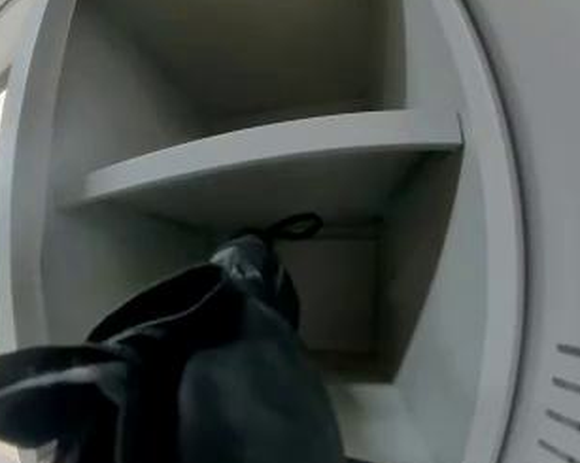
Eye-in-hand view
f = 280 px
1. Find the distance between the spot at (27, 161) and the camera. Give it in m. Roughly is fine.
I'd say 0.15 meters.
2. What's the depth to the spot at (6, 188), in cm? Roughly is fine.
The depth is 13 centimeters.
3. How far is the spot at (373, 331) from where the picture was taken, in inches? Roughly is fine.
Estimated at 19 inches.
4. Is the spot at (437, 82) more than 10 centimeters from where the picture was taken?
Yep
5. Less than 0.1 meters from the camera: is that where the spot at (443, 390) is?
Nope
